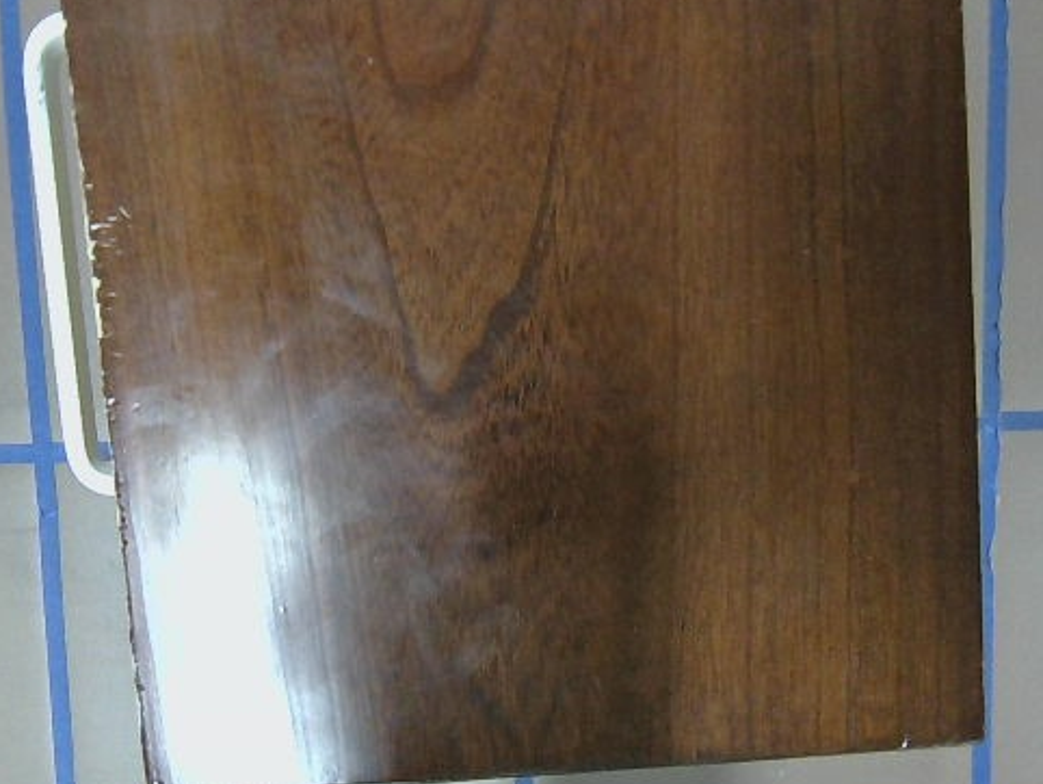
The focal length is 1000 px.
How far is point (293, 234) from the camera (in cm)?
29.4
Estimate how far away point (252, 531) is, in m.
0.302
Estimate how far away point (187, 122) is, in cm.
29.1
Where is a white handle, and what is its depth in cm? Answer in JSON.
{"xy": [44, 53], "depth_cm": 35.5}
